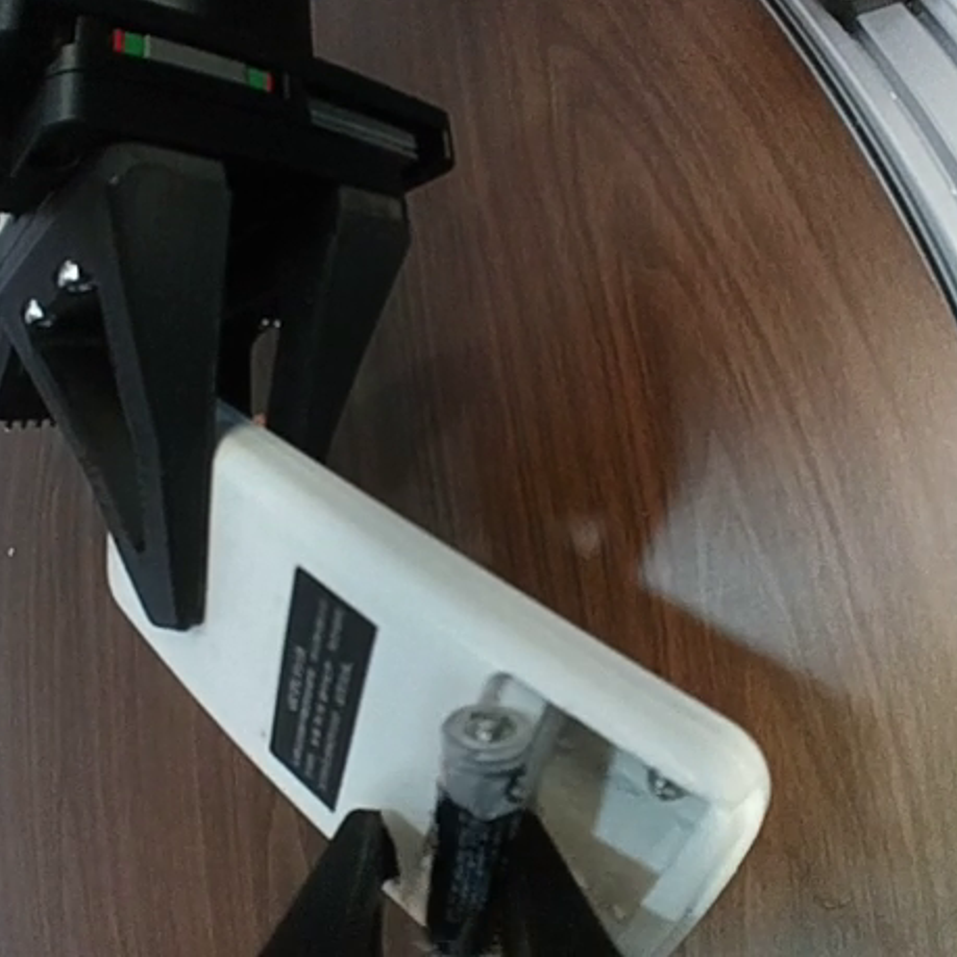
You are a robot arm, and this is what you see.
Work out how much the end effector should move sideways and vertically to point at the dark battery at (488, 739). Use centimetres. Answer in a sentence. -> Pointing the fingers straight at the dark battery calls for a shift of 0.5cm right and 3.2cm up.
